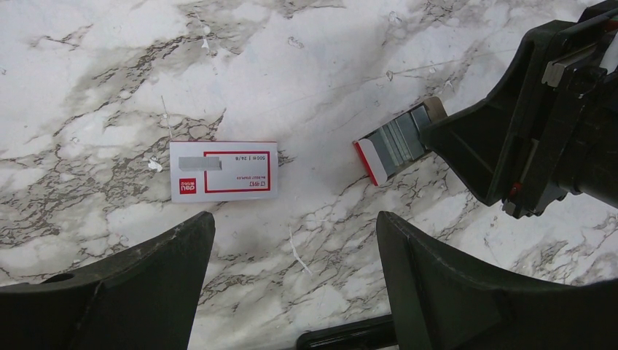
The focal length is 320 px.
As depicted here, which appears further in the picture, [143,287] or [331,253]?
[331,253]

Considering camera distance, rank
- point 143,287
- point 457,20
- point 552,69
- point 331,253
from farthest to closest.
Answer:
point 457,20
point 331,253
point 552,69
point 143,287

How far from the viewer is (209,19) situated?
207 millimetres

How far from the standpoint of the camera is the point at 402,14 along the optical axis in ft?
0.820

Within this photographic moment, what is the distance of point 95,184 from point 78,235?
3.3 cm

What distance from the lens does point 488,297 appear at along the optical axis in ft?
0.197

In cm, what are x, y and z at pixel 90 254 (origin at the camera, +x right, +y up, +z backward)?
(-13.8, -4.7, -19.5)

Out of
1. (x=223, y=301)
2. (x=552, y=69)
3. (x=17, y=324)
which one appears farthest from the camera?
(x=223, y=301)

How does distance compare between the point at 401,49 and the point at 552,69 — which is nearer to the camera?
the point at 552,69

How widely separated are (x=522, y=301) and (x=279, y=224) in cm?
18.9

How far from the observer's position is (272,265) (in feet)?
0.758

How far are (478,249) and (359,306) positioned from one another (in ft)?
0.414

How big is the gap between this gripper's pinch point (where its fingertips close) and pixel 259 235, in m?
0.086

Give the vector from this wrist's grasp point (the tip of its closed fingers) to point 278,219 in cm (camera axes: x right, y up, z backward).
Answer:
(-1.7, -1.1, -8.1)

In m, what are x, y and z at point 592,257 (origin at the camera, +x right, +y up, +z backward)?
(0.305, -0.086, -0.340)

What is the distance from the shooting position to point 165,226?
0.207m

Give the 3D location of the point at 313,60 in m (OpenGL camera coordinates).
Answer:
(0.001, 0.086, -0.230)

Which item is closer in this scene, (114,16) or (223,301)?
(114,16)

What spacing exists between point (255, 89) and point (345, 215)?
4.52 inches

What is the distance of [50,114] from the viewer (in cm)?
18.4

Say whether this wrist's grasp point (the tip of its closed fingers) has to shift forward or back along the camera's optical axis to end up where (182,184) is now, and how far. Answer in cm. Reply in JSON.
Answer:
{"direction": "forward", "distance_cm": 4.9}

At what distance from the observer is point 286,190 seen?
9.08 inches

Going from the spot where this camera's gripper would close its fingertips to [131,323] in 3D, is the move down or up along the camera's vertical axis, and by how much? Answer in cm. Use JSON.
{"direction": "down", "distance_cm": 1.7}

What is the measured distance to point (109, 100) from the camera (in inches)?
7.57

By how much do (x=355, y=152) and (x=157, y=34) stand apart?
0.514 ft

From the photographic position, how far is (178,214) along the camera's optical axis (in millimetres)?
209

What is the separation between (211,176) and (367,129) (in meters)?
0.123
